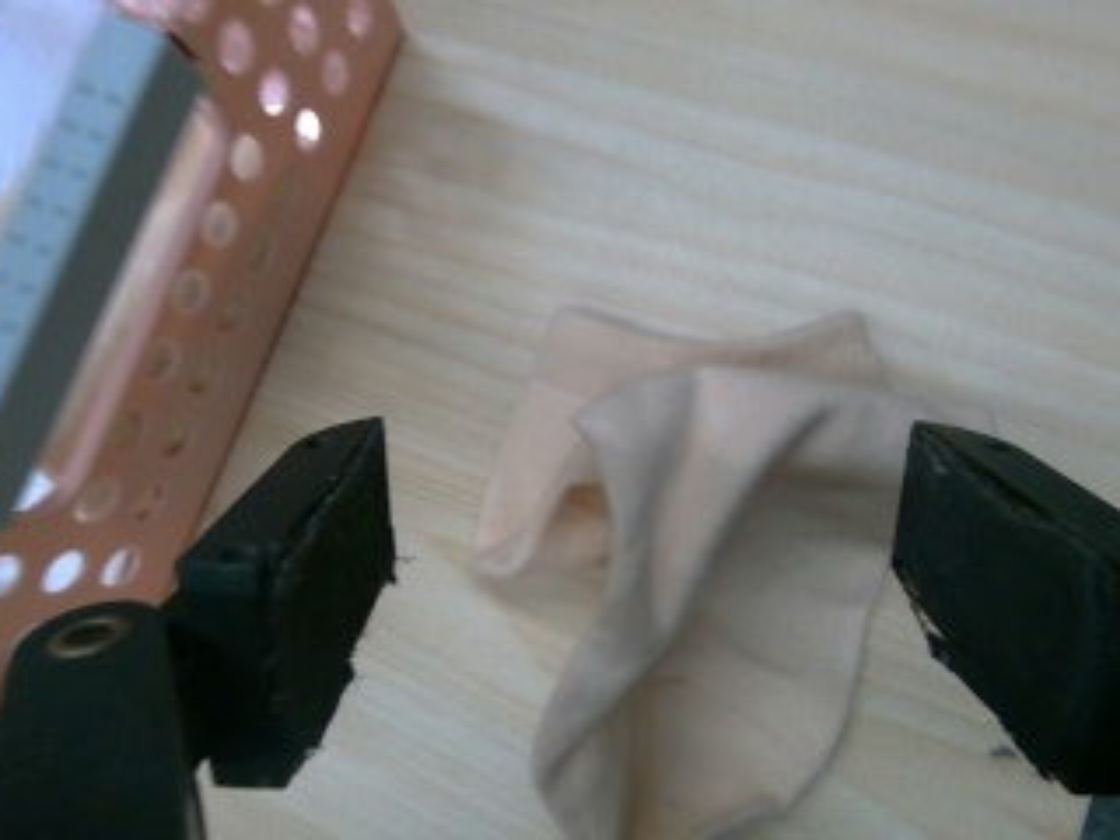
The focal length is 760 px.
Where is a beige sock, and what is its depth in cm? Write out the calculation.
Location: (712, 579)
Edge pixels: (490, 474), (865, 648)
Size in pixels = √((865 − 490)² + (648 − 474)²) = 413 px
Real size ≈ 9.0 cm
Distance from the camera = focal length × real size ÷ size in pixels = 760 × 9.0 ÷ 413 = 16.6 cm
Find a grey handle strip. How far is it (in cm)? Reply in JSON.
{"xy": [29, 299], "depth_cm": 10.5}
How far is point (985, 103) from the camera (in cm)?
17.7
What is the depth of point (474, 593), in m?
0.175
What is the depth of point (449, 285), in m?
0.188
